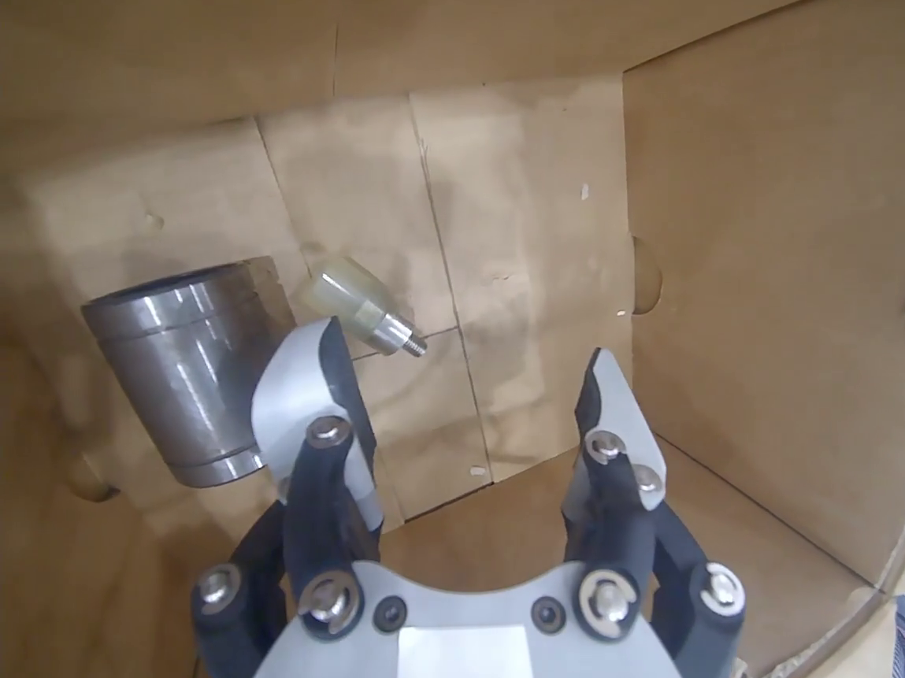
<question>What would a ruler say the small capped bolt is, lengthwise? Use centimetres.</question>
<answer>6.2 centimetres.</answer>
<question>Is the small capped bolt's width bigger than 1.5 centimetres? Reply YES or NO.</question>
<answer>YES.</answer>
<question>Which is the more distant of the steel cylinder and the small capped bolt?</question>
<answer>The small capped bolt.</answer>
